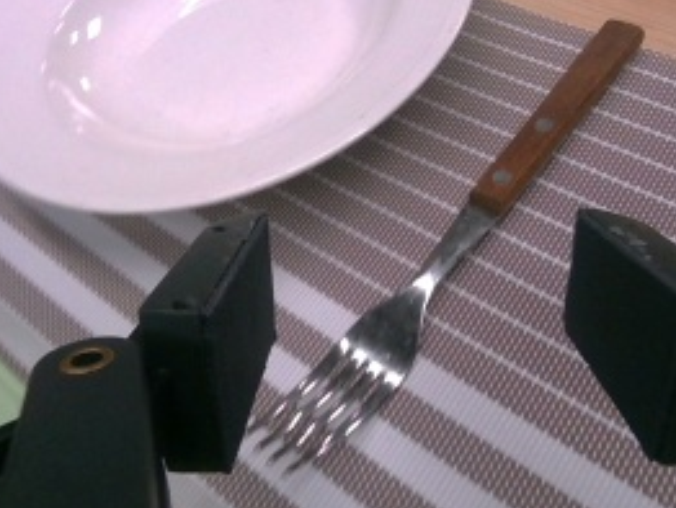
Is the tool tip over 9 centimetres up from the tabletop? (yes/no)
No

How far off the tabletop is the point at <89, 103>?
~1.9 centimetres

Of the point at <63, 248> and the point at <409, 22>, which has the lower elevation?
The point at <63, 248>

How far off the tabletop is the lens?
~17.1 centimetres

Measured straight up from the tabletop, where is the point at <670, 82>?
~1.6 centimetres

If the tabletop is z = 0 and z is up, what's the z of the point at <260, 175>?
~4.1 centimetres

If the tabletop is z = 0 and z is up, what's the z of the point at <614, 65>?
~2.4 centimetres

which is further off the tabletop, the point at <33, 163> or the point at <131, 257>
The point at <33, 163>

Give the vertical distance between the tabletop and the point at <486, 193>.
~2.0 centimetres

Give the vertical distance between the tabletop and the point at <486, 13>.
~1.6 centimetres

